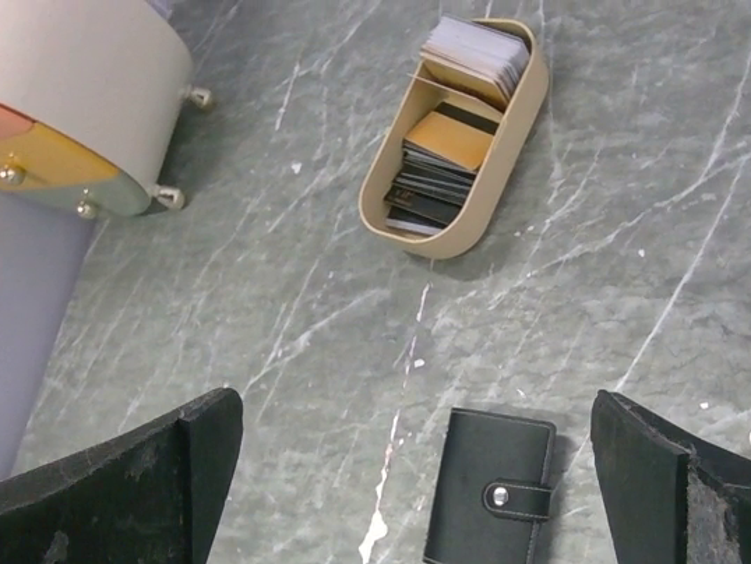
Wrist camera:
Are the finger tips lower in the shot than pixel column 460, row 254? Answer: Yes.
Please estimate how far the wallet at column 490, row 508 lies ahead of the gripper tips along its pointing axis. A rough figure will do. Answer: 0.08 meters.
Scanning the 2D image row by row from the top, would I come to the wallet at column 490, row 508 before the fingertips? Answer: No.
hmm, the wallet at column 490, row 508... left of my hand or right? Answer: Right.
